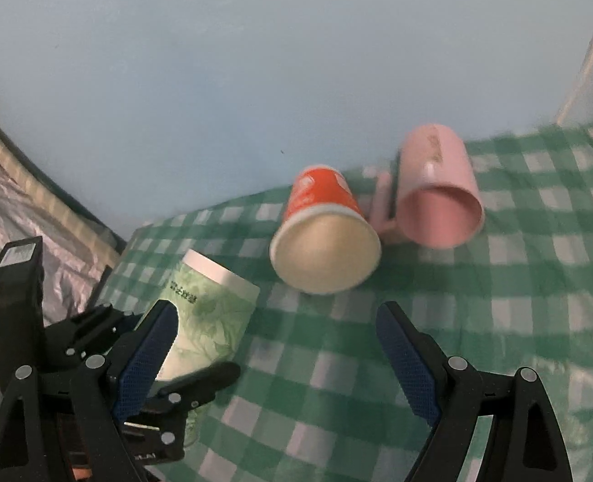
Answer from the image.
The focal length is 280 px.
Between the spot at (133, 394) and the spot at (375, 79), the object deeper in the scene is the spot at (375, 79).
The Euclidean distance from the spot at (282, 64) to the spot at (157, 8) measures 16cm.
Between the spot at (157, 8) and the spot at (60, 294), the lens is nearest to the spot at (157, 8).
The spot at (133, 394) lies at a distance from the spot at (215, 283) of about 10cm.
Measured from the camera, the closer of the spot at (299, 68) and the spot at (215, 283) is the spot at (215, 283).
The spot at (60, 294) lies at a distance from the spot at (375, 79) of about 77cm.
